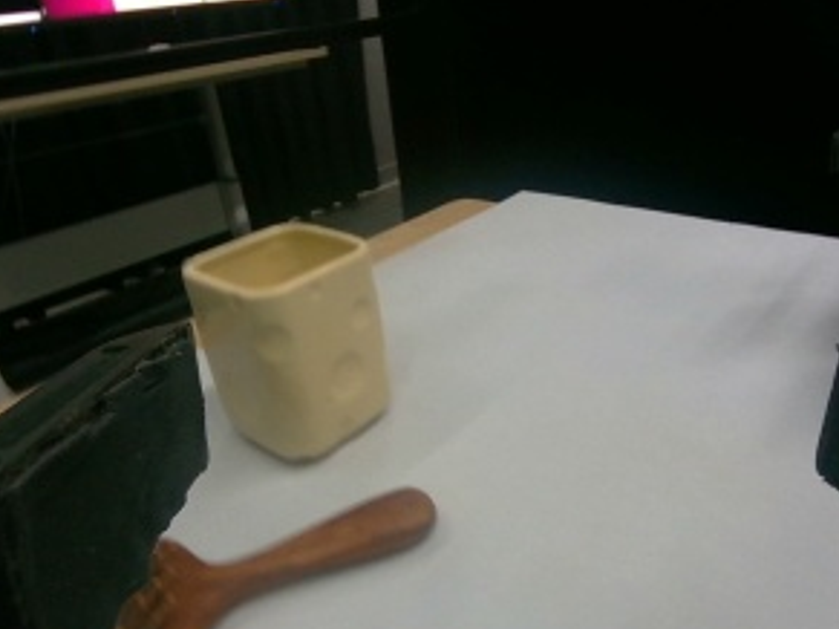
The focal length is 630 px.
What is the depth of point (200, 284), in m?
0.324
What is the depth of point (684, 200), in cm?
85.7
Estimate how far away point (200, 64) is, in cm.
119.3
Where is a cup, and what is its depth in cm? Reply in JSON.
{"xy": [298, 327], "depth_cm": 31.5}
